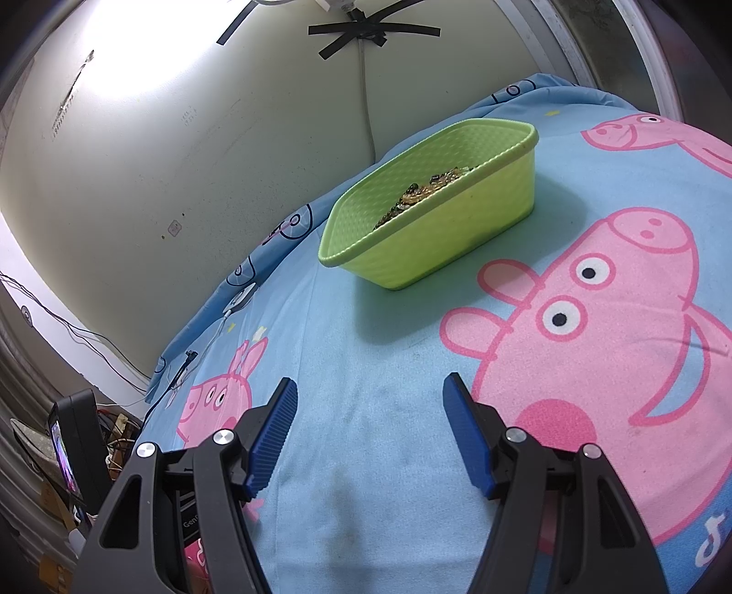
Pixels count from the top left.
What's the z-distance of the lime-green plastic basket located at (x=462, y=238) from the camera? Reply in plain English.
Answer:
It's roughly 6.5 in from the lens.
i need the depth for the surface at (x=539, y=149)
Reply in plain English.
Answer:
That's 7.7 in.
How big is the depth gap between the surface at (x=234, y=124) and the surface at (x=269, y=388)? Reply in plain English.
Answer:
The surface at (x=234, y=124) is 4.7 in farther back.
please estimate depth for the surface at (x=334, y=182)
Reply in plain English.
Answer:
Looks like 16.9 in.
camera to the surface at (x=481, y=379) distance pls
Reply in plain English.
Answer:
It's 4.6 in away.
